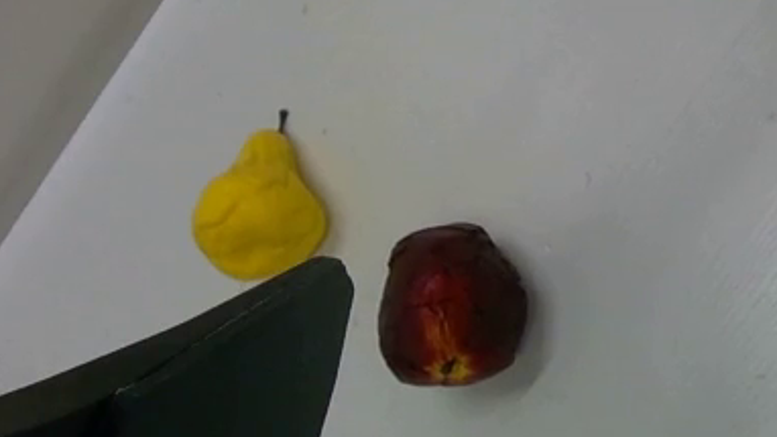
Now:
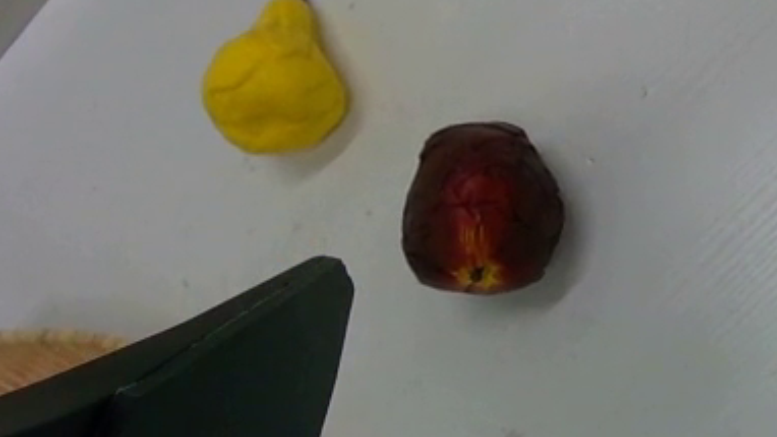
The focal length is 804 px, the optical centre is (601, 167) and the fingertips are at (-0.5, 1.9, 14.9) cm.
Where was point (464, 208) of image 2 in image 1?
[428, 307]
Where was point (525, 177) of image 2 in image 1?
[484, 271]
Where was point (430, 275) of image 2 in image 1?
[407, 373]
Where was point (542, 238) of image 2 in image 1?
[506, 326]
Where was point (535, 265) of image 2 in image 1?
[504, 352]
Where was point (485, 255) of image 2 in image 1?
[453, 348]
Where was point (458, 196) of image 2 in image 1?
[421, 296]
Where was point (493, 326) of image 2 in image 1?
[474, 415]
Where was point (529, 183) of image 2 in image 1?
[489, 276]
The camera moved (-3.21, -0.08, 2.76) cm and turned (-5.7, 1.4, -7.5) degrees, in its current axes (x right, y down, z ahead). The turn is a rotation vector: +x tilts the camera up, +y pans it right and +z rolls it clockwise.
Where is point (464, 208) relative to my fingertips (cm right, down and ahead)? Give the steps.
Match in image 1: (428, 307)
Lens distortion: small
Corrected for the turn = (428, 307) rotated by (5.7, -1.4, 7.5) degrees = (398, 202)
Parallax in x = 398 - 464 = -66 px
Pixels from centre = 398 - 601 = -203 px
Depth = (focal length * move right - pixels from centre * move ahead) / parallax = (804 * (-3.21) - (-203) * 2.76) / (-66) = (-2580.84 - (-560.28)) / (-66) = -2020.56 / (-66) = 30.6 cm
Right of the camera = (x - centre x) * depth / focal length = (464 - 601) * 30.6 / 804 = -5.2 cm
Down from the camera = (y - centre y) * depth / focal length = (208 - 167) * 30.6 / 804 = 1.6 cm
Offset = (right, down, depth) - fingertips = (-5.2, 1.6, 30.6) - (-0.5, 1.9, 14.9) = (-4.7, -0.3, 15.7) cm
Between the fingers? no
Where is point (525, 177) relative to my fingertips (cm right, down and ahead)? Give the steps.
Match in image 1: (484, 271)
Lens distortion: small
Corrected for the turn = (484, 271) rotated by (5.7, -1.4, 7.5) degrees = (457, 174)
Parallax in x = 457 - 525 = -68 px
Pixels from centre = 457 - 601 = -144 px
Depth = (focal length * move right - pixels from centre * move ahead) / parallax = (804 * (-3.21) - (-144) * 2.76) / (-68) = (-2580.84 - (-397.44)) / (-68) = -2183.4 / (-68) = 32.1 cm
Right of the camera = (x - centre x) * depth / focal length = (525 - 601) * 32.1 / 804 = -3.0 cm
Down from the camera = (y - centre y) * depth / focal length = (177 - 167) * 32.1 / 804 = 0.4 cm
Offset = (right, down, depth) - fingertips = (-3.0, 0.4, 32.1) - (-0.5, 1.9, 14.9) = (-2.5, -1.5, 17.2) cm
Between the fingers? no
